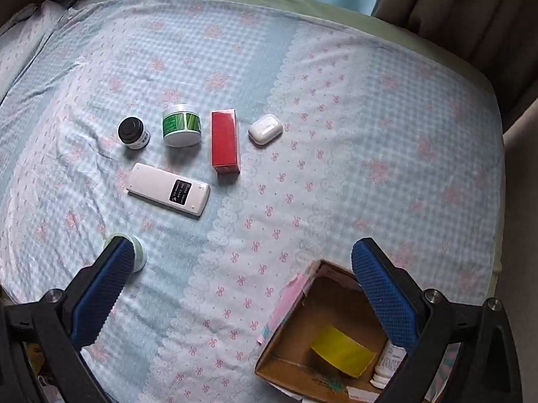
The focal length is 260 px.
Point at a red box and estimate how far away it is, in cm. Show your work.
Location: (224, 126)
Edge pixels: (224, 110), (226, 173)
Apparent span = √((226 − 224)² + (173 − 110)²) = 63 px
Actual span ≈ 11.2 cm
Depth = focal length × actual span ÷ apparent span = 260 × 11.2 ÷ 63 = 46.2 cm
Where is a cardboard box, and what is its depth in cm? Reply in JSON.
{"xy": [330, 298], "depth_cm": 34.9}
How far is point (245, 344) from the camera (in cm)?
34.6
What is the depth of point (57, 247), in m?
0.44
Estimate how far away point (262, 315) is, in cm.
36.3
